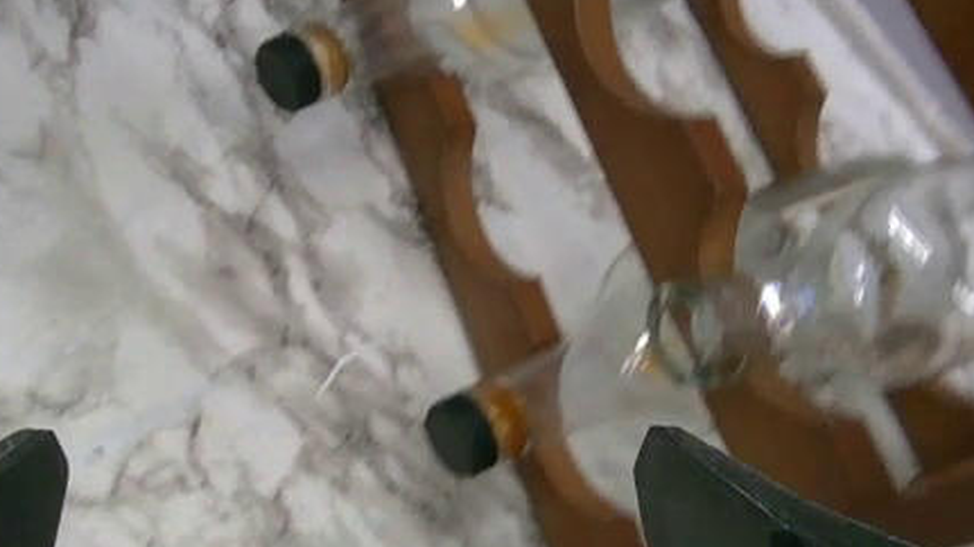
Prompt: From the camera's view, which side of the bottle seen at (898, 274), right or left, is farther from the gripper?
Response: right

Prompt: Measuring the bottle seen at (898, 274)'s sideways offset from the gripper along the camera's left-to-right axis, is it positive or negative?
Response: positive

